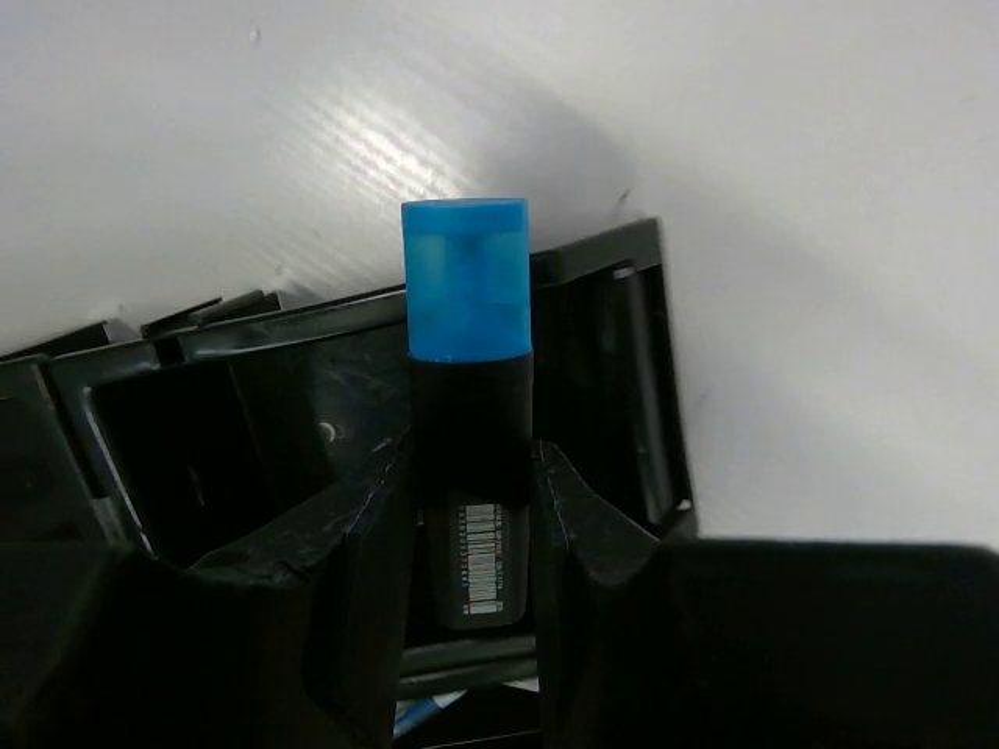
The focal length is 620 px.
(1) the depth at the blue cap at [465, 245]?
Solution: 11.4 centimeters.
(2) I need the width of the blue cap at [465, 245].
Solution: 2.4 centimeters.
